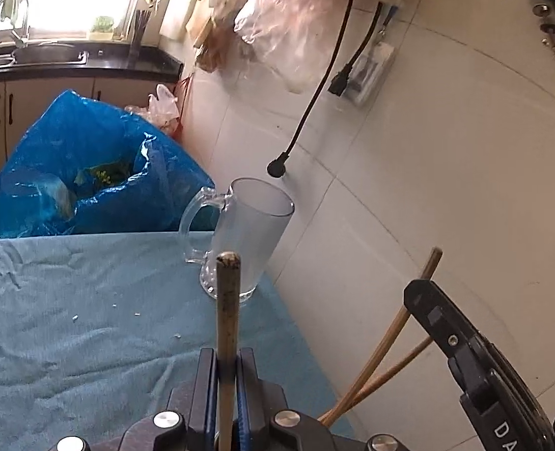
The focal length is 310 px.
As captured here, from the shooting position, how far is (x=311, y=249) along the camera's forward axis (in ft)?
1.86

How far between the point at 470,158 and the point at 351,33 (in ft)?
0.94

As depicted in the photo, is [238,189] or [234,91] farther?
[234,91]

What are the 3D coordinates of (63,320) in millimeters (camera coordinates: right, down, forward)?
(-235, 99, 274)

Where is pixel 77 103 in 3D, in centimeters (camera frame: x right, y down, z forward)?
(-37.5, -26.2, 49.3)

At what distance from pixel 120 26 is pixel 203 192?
1605 millimetres

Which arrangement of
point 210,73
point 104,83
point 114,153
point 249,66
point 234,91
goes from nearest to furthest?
point 114,153
point 249,66
point 234,91
point 210,73
point 104,83

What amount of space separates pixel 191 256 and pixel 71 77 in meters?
1.04

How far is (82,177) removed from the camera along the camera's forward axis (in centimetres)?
57.7

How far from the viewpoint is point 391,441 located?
0.201ft

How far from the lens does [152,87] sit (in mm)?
1121

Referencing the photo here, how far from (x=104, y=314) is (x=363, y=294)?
1.212ft

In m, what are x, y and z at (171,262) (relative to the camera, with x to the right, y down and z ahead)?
(-0.148, 0.050, 0.418)

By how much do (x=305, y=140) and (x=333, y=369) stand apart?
41.7 centimetres

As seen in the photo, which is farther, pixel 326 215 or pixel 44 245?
pixel 326 215

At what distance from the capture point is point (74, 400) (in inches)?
8.42

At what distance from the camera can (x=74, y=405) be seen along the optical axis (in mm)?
210

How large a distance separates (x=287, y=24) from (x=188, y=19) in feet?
2.78

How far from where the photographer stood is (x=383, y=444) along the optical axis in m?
0.06

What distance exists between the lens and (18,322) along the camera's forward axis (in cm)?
24.1

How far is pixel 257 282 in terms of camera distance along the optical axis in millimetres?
461

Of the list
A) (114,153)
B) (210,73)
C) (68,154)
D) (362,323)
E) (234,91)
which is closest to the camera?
(362,323)

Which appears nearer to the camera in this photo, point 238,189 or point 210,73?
point 238,189
